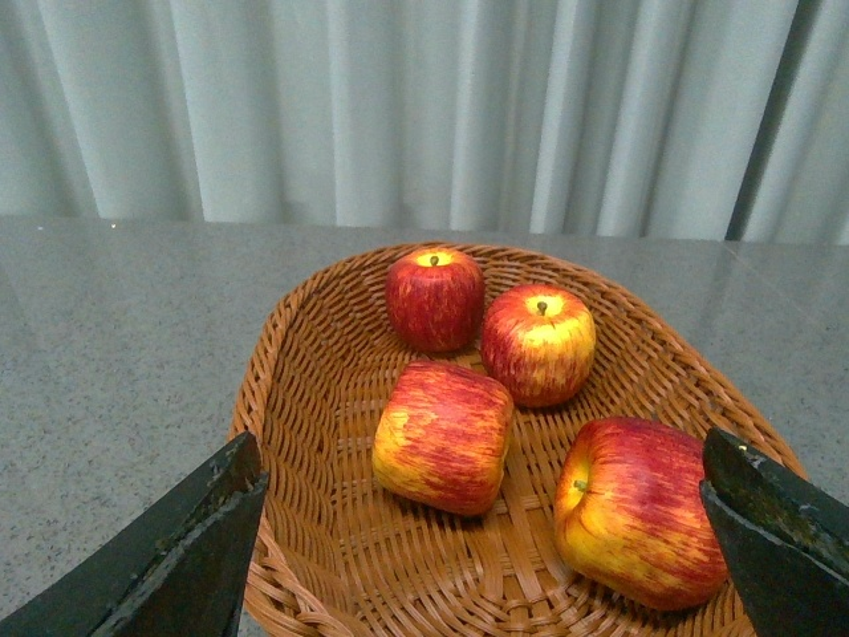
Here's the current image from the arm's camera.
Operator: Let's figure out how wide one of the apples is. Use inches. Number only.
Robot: 2
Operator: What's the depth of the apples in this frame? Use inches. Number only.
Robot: 9
